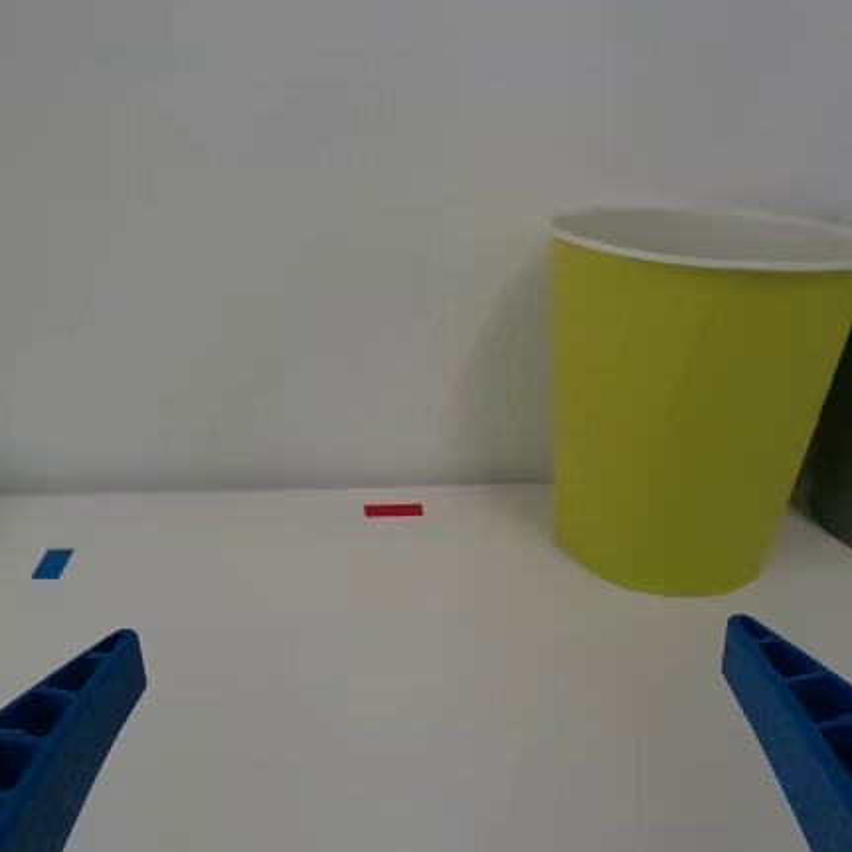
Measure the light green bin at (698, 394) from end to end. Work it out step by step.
Physical span ≈ 28.2 cm
Edge pixels: (698, 595), (720, 213)
Apparent span = √((720 − 698)² + (595 − 213)²) = 383 px
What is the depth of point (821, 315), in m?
0.428
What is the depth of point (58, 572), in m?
0.523
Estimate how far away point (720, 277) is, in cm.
40.7
